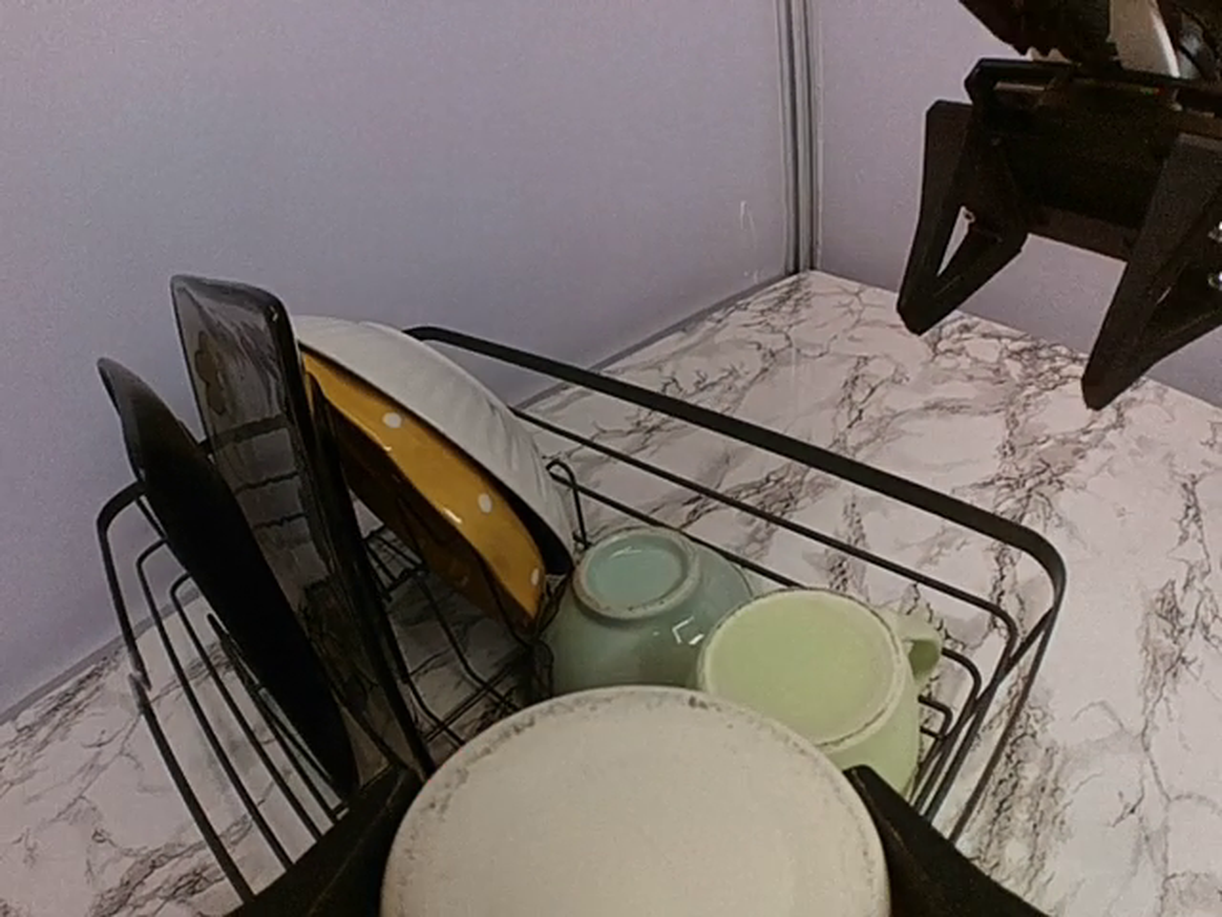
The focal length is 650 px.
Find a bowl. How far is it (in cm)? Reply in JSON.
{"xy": [379, 354], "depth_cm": 24.0}
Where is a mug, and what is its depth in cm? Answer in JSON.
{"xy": [816, 660], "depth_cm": 16.3}
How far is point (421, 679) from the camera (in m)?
0.322
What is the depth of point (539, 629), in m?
0.270
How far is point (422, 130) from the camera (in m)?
0.418
